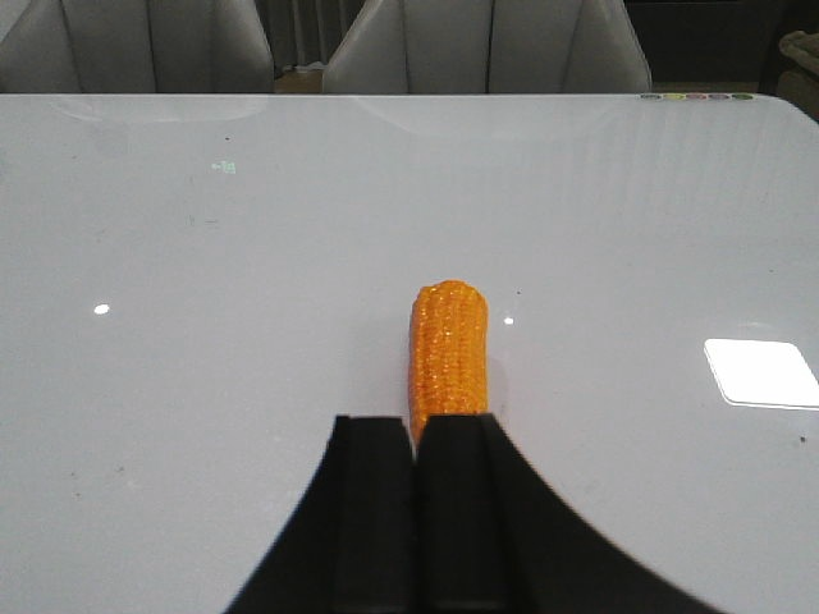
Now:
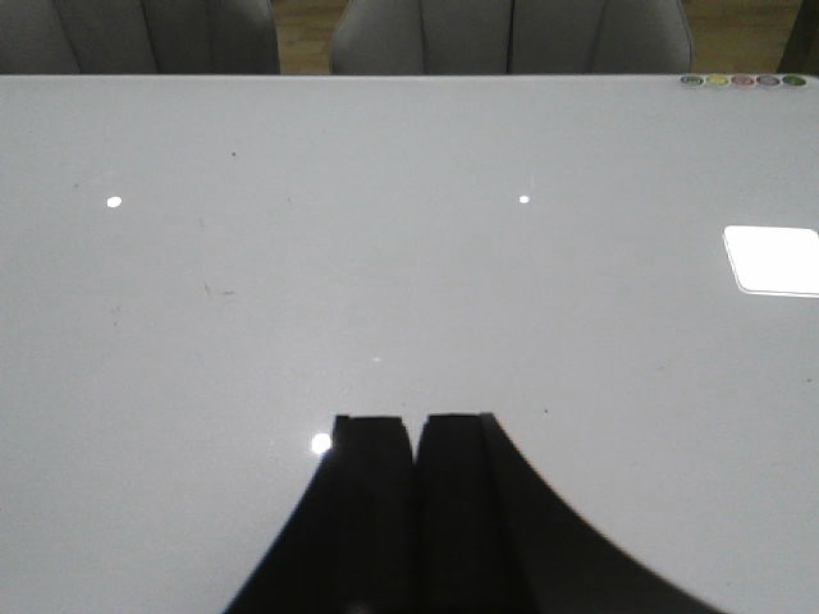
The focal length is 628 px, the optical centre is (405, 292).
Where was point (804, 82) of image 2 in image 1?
[751, 97]
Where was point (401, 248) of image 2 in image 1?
[381, 195]
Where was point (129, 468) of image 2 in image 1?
[99, 336]
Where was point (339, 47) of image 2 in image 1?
[331, 81]
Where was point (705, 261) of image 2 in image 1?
[669, 200]
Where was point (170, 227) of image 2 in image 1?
[161, 183]
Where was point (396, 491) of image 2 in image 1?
on the gripper
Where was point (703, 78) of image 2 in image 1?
[660, 95]
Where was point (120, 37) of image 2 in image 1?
[130, 92]
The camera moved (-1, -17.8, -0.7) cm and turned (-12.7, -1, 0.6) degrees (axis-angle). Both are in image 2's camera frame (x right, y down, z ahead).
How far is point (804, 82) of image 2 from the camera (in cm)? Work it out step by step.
In image 1: (751, 97)
Lens distortion: small
With the camera's turn undone = (751, 97) rotated by (12.7, 1, -0.6) degrees = (799, -77)
Parallax in y = -77 - 82 = -159 px
Pixels from centre = -77 - 292 = -369 px
Depth = (focal length * move down - pixels from centre * move ahead) / parallax = (628 * (-17.8) - (-369) * (-0.7)) / (-159) = (-11178.4 - 258.3) / (-159) = -11436.7 / (-159) = 71.9 cm
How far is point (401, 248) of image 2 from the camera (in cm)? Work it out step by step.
In image 1: (381, 195)
Lens distortion: small
With the camera's turn undone = (381, 195) rotated by (12.7, 1, -0.6) degrees = (389, 45)
Parallax in y = 45 - 248 = -203 px
Pixels from centre = 45 - 292 = -247 px
Depth = (focal length * move down - pixels from centre * move ahead) / parallax = (628 * (-17.8) - (-247) * (-0.7)) / (-203) = (-11178.4 - 172.9) / (-203) = -11351.3 / (-203) = 55.9 cm
